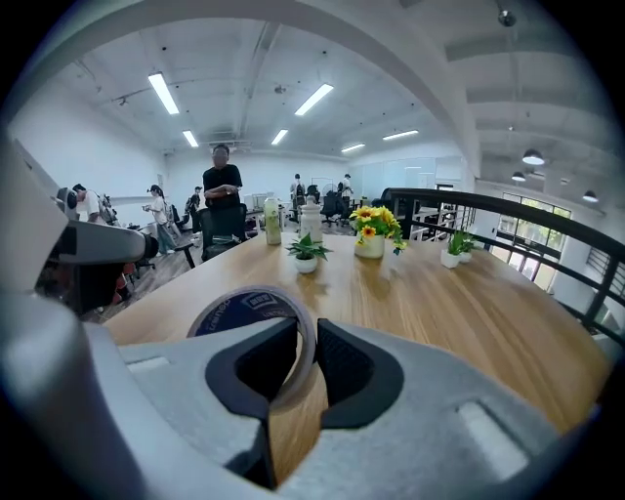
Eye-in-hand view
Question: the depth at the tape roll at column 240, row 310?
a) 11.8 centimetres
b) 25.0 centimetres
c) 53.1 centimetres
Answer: a

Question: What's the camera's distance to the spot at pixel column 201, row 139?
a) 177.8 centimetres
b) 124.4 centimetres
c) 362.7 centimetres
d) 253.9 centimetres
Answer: c

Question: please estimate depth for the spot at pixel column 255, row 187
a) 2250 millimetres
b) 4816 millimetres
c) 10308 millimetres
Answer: b

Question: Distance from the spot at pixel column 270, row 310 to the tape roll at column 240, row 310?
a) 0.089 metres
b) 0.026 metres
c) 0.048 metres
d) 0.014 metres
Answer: b

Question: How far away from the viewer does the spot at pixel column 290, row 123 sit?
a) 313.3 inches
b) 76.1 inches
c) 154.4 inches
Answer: c

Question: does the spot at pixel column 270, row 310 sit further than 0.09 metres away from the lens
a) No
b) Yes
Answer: b

